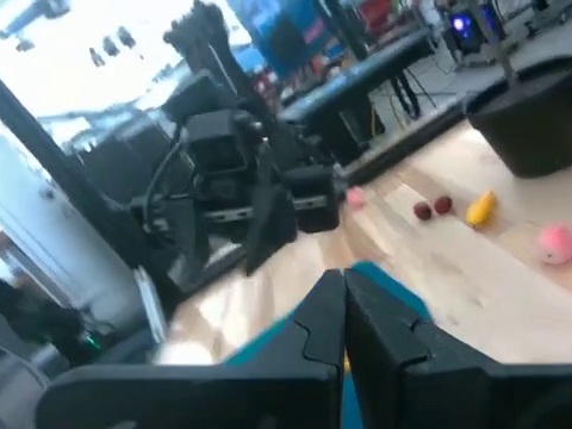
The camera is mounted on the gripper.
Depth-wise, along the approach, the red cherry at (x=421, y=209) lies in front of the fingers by 37.8 cm.
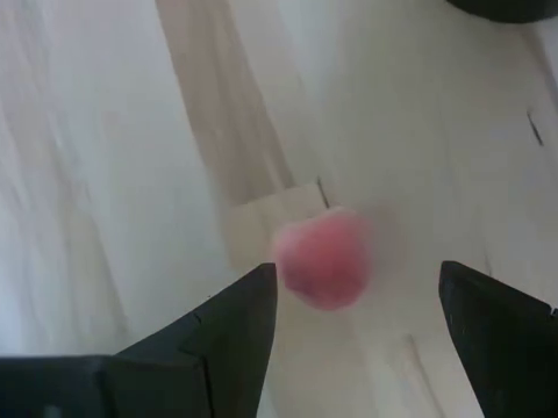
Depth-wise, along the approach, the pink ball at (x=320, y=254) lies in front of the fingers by 1.9 cm.
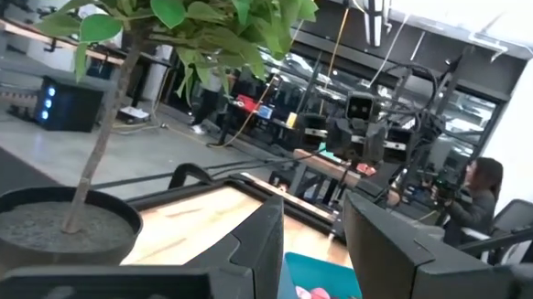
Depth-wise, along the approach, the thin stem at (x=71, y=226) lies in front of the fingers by 13.2 cm.
